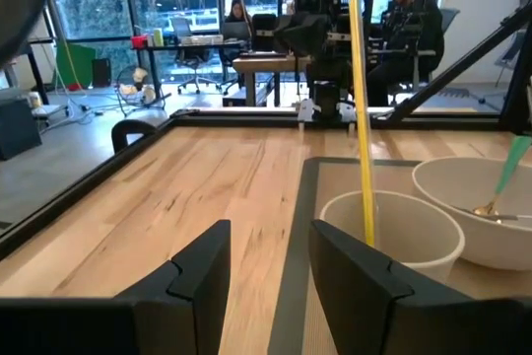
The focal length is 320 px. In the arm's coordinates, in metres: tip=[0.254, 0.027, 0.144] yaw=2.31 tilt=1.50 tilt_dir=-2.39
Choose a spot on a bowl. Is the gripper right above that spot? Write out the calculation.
Bowl: pixel (508, 246)
Where the gripper would land: below the picture
Error right in the picture ~ 0.197 m
Error up in the picture ~ 0.121 m
Picture right, in the arm's axes = (cos(yaw), sin(yaw)) = (cos(2.31), sin(2.31)) = (-0.674, 0.739)
Picture up, in the arm's axes = (-sin(yaw), cos(yaw)) = (-0.739, -0.674)
Move = error right * picture right + error up * picture up = 0.197 * (-0.674, 0.739) + 0.121 * (-0.739, -0.674) = (-0.222, 0.064) m
Goal = tip + move = (0.254, 0.027) + (-0.222, 0.064) = (0.032, 0.091) m
Distance to move = sqrt((-0.222)**2 + 0.064**2) = 0.231 m
Lined up (within 0.02 m)? 0.231 >= 0.02, so no
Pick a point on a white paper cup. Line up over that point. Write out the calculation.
White paper cup: pixel (419, 232)
Where the gripper would land: below the picture
Error right in the picture ~ 0.105 m
Error up in the picture ~ 0.093 m
Picture right, in the arm's axes = (cos(yaw), sin(yaw)) = (cos(2.31), sin(2.31)) = (-0.674, 0.739)
Picture up, in the arm's axes = (-sin(yaw), cos(yaw)) = (-0.739, -0.674)
Move = error right * picture right + error up * picture up = 0.105 * (-0.674, 0.739) + 0.093 * (-0.739, -0.674) = (-0.139, 0.015) m
Goal = tip + move = (0.254, 0.027) + (-0.139, 0.015) = (0.115, 0.042) m
Distance to move = sqrt((-0.139)**2 + 0.015**2) = 0.140 m
Lined up already (within 0.02 m)? 0.140 >= 0.02, so no
